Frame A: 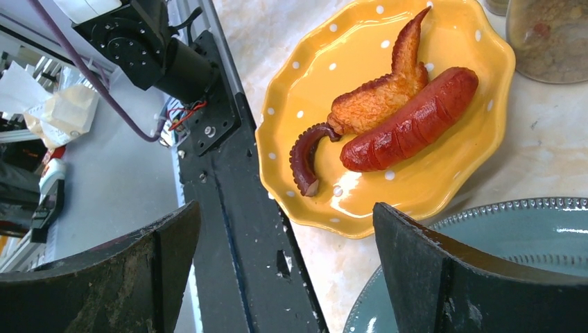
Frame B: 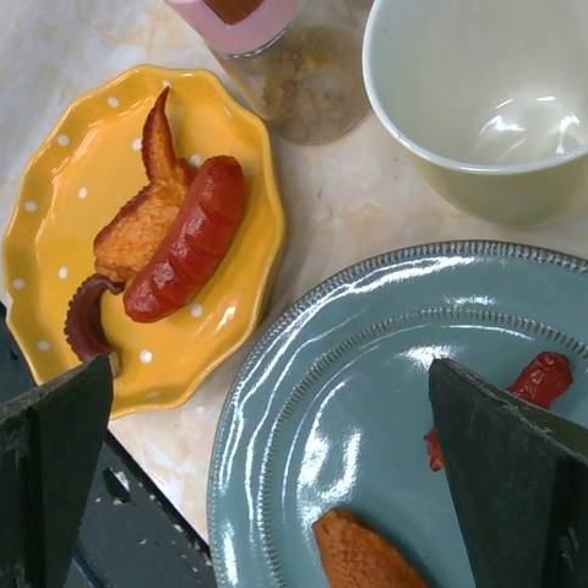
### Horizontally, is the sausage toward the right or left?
left

